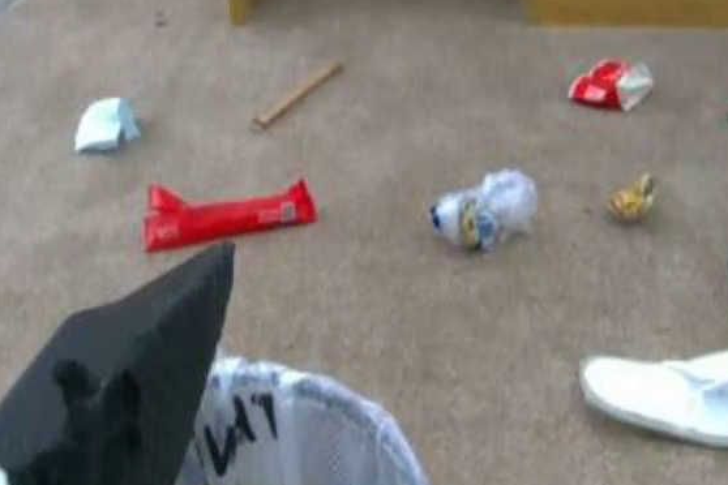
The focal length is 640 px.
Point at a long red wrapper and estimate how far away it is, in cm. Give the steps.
Location: (179, 224)
Edge pixels: (145, 219), (309, 192)
Span in pixels = sqrt((309 - 145)^2 + (219 - 192)^2) = 166 px
True span: about 22.3 cm
Depth = focal length * true span / span in pixels = 640 * 22.3 / 166 = 86.0 cm
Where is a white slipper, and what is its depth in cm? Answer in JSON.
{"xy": [701, 400], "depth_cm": 67.7}
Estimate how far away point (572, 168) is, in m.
1.024
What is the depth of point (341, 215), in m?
0.934
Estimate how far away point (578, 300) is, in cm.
81.7
